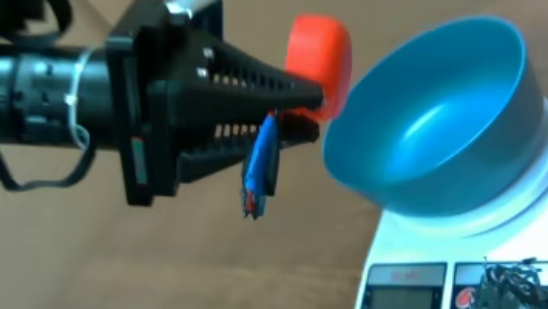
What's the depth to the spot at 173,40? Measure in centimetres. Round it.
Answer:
approximately 24 cm
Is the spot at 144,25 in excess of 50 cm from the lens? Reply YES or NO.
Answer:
NO
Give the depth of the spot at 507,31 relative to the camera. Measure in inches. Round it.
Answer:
approximately 13 in
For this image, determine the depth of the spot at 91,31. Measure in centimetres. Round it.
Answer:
approximately 100 cm
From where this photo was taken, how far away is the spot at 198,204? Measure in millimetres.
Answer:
approximately 759 mm
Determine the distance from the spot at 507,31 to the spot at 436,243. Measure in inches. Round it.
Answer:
approximately 6 in
